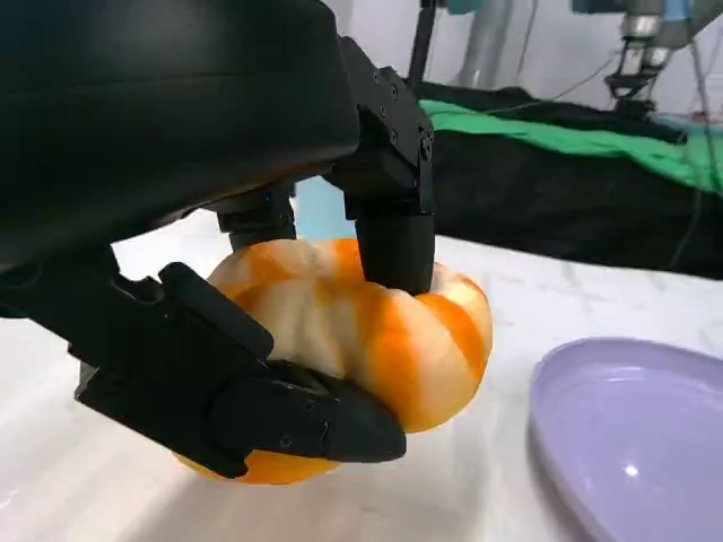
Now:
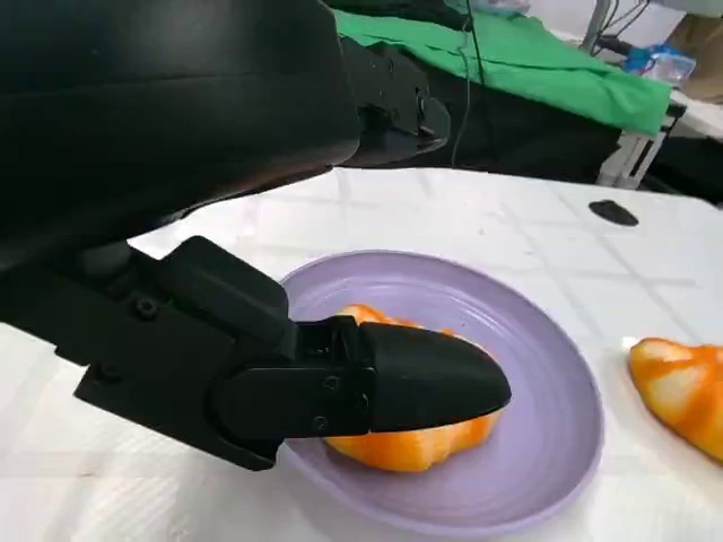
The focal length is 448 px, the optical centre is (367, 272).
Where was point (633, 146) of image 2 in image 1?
out of view
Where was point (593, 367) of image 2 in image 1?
out of view
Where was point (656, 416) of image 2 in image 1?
out of view
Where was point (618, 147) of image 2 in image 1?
out of view
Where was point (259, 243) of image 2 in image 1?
[499, 318]
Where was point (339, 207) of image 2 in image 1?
[574, 297]
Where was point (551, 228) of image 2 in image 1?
out of view
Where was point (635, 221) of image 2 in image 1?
out of view
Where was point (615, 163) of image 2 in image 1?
out of view
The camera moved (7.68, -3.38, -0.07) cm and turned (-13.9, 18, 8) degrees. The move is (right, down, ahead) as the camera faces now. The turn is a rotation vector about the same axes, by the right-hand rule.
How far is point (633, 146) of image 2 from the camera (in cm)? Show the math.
In image 1: out of view, so can't triangulate
Depth ≈ 75.7 cm
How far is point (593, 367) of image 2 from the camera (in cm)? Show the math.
In image 1: out of view, so can't triangulate
Depth ≈ 30.3 cm
